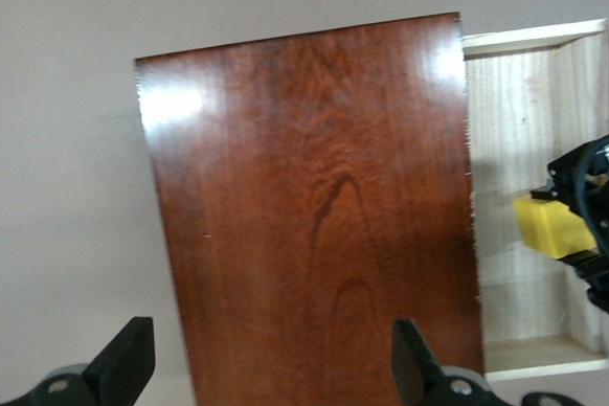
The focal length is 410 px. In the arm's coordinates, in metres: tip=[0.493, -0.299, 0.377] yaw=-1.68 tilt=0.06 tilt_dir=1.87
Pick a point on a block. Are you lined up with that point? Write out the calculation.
Block: pixel (553, 226)
Going straight down, the gripper lands at: (297, 238)
Error right in the image ≈ 0.208 m
Error up in the image ≈ 0.007 m
Image right, in the arm's axes = (cos(yaw), sin(yaw)) = (cos(-1.68), sin(-1.68)) = (-0.109, -0.994)
Image up, in the arm's axes = (-sin(yaw), cos(yaw)) = (0.994, -0.109)
Move = error right × image right + error up × image up = 0.208 × (-0.109, -0.994) + 0.007 × (0.994, -0.109) = (-0.016, -0.208) m
New position = tip + move = (0.493, -0.299) + (-0.016, -0.208) = (0.477, -0.507) m
Length of the move = √((-0.016)² + (-0.208)²) = 0.209 m
Lined up (within 0.02 m)? 0.209 ≥ 0.02, so no
